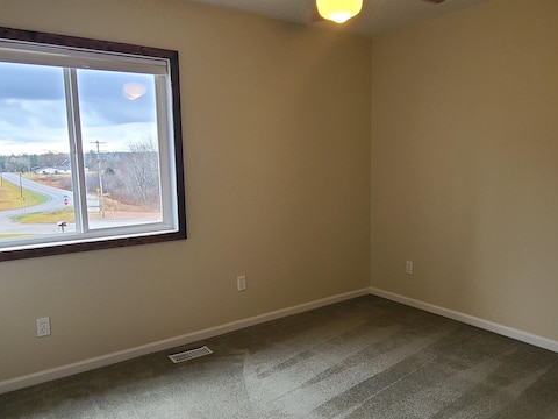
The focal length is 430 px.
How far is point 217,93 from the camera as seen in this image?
3154 mm

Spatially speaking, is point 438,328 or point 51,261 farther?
point 438,328

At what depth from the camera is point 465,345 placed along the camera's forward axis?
118 inches

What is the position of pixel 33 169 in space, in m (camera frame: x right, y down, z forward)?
(-1.48, -0.24, 2.65)

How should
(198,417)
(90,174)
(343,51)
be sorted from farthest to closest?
(343,51)
(90,174)
(198,417)

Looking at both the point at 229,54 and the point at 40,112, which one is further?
the point at 229,54

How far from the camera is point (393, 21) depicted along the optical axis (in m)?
3.45

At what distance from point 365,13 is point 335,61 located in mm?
547

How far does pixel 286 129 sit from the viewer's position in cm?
352

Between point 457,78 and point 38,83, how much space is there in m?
2.91

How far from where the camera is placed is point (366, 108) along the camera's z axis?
3.98 meters

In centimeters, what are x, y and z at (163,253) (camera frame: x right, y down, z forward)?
(-81, 31, 305)

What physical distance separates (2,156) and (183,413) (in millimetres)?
1782

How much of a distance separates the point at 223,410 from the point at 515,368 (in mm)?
1814

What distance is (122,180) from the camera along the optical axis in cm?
295

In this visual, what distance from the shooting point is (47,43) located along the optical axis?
253 cm

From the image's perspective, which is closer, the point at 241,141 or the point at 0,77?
the point at 0,77

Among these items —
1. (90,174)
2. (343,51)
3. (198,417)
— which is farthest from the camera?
(343,51)

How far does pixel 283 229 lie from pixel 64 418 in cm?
197

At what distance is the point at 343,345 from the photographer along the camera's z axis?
10.1ft

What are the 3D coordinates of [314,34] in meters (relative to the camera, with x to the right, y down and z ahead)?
(0.30, -1.45, 3.57)

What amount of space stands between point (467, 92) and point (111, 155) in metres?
2.63

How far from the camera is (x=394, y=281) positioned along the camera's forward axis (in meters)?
4.00
